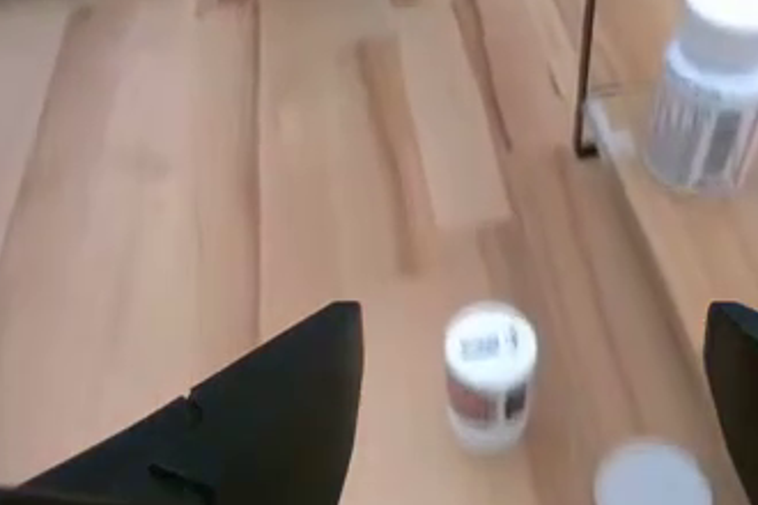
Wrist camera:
> Report the horizontal and vertical correction that brings the gripper in line with the small white bottle. Measure in mm.
5 mm left and 95 mm down, then it's aligned.
> gripper pushed 290 mm where it points... still short of the small white bottle? Return a boolean.
false
